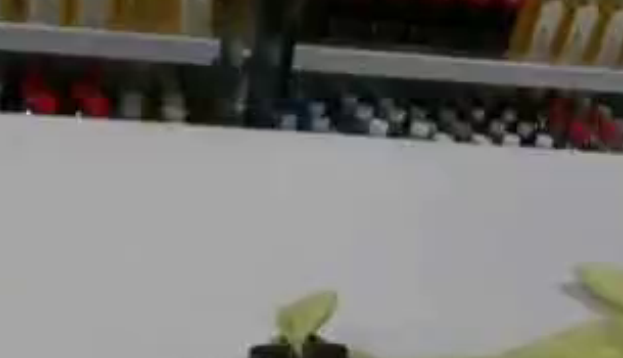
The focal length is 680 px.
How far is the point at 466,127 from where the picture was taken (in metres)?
1.32

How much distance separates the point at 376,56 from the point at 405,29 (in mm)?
88

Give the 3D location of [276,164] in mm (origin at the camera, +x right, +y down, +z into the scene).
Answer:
(-27, -10, 496)

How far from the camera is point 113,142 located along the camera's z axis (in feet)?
1.56

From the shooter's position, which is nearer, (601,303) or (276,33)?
(601,303)

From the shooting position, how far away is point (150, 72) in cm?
118.1

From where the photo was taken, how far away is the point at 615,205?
554mm

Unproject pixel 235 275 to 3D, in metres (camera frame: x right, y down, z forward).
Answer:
(-0.041, 0.052, 0.360)

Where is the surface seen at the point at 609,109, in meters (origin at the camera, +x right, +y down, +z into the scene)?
(0.668, -0.156, 1.578)

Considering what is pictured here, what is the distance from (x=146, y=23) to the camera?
98.7 centimetres

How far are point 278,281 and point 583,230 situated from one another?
0.837ft

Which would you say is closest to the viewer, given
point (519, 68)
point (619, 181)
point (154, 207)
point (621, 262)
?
point (154, 207)

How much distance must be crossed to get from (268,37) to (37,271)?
0.67 m

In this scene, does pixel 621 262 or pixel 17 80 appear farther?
pixel 17 80

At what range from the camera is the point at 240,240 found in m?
0.39

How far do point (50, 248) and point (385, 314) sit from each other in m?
0.18

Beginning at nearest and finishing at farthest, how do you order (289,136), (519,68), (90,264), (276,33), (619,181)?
1. (90,264)
2. (289,136)
3. (619,181)
4. (276,33)
5. (519,68)

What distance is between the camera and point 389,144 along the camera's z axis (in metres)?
0.57

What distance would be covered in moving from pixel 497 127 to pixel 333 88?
0.33m

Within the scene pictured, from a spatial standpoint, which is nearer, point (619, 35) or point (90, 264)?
point (90, 264)

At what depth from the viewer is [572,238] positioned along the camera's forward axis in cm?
48.4

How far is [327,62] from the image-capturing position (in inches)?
42.41

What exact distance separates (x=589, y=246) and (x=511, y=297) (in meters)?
0.11
